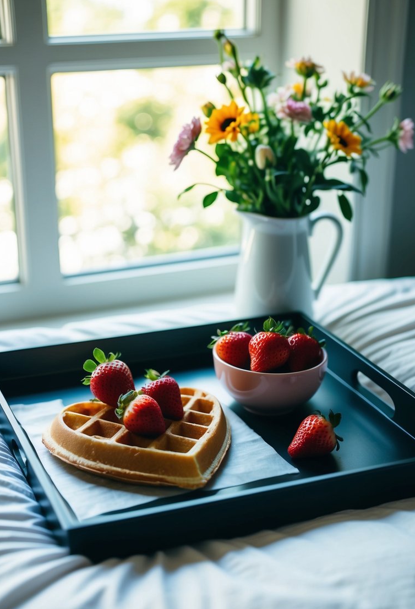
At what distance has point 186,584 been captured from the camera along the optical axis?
29.3 inches

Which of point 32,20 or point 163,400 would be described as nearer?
point 163,400

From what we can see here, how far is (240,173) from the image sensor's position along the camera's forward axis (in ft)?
4.34

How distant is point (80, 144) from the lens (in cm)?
163

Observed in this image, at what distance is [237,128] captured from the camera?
1.22m

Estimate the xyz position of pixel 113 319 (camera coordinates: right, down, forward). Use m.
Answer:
(-0.18, 0.03, 1.38)

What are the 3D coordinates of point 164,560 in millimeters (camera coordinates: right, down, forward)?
(-46, 276, 787)

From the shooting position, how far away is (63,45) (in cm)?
148

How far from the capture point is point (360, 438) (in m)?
1.01

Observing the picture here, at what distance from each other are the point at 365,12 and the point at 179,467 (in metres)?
1.05

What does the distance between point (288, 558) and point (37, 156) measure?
1035mm

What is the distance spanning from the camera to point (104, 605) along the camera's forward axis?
71cm

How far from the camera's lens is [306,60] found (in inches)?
49.8

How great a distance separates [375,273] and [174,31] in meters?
0.71

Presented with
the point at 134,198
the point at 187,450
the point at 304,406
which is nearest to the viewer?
the point at 187,450

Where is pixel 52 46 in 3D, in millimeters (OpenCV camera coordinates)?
(-309, -515, 1472)

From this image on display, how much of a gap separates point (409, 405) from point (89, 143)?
0.96 metres

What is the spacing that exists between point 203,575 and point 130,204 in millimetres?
1135

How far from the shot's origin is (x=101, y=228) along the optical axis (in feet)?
5.68

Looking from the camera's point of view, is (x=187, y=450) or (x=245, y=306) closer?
(x=187, y=450)

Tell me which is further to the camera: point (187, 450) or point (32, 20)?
point (32, 20)

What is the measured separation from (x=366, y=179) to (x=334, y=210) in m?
0.36

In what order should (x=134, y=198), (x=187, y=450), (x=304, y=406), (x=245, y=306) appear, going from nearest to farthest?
(x=187, y=450), (x=304, y=406), (x=245, y=306), (x=134, y=198)
